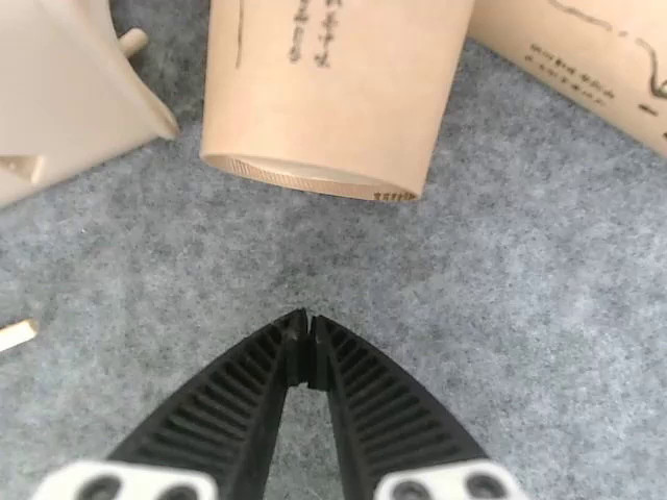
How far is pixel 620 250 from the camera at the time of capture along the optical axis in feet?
0.458

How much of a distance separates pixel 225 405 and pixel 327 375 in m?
0.028

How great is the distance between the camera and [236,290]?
0.138m

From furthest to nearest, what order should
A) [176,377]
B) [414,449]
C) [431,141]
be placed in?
[176,377] > [431,141] > [414,449]

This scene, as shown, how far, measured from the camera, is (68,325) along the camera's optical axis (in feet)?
0.447

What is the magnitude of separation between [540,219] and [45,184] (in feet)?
0.466

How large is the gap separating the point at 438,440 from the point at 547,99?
11.0 centimetres

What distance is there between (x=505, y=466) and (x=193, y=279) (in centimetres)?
10.4

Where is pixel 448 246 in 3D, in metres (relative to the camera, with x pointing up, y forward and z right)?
(0.001, 0.139, 0.031)

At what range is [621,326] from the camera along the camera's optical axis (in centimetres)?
13.8

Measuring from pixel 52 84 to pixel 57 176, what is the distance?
43 millimetres

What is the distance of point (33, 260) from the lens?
0.138m

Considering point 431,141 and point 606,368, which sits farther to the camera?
point 606,368

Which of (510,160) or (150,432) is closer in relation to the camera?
(150,432)

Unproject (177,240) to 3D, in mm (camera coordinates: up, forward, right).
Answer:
(3, 139, -49)

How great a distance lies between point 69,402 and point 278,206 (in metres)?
0.082

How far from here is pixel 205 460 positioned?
7.8cm

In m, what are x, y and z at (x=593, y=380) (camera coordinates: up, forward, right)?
(-0.038, 0.136, 0.072)

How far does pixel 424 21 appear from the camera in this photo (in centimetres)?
9.1

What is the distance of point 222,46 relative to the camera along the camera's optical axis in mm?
95

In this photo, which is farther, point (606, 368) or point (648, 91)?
point (606, 368)

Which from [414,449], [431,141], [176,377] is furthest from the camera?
[176,377]

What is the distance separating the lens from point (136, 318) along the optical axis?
13.7 centimetres
